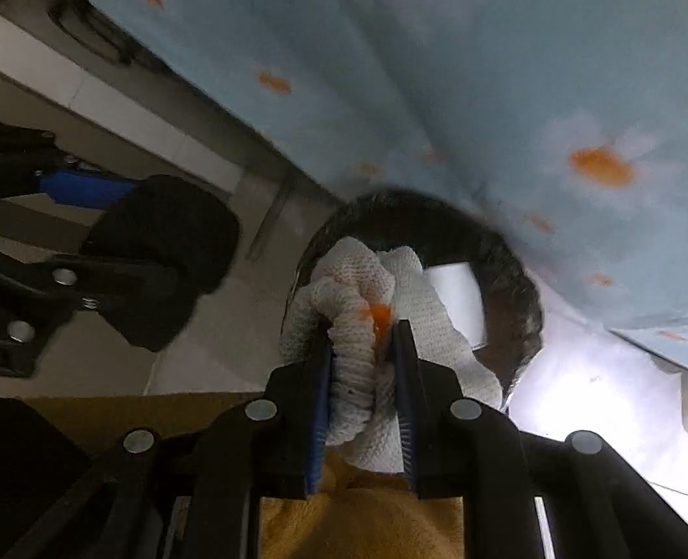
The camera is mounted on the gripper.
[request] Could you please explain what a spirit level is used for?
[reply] A spirit level is used to check whether a surface is perfectly horizontal or vertical.
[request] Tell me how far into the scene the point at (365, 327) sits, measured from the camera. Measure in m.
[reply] 0.110 meters
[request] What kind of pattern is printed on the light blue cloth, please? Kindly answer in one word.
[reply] Floral
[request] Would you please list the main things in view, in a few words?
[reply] Gripper jaws, knitted item, dark round container, patterned cloth, tiled floor
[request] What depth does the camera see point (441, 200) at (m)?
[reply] 0.343 meters
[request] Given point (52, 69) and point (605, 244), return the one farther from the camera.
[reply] point (52, 69)
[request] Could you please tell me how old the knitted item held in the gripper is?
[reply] I'm sorry, but its age can't be told from a photo.
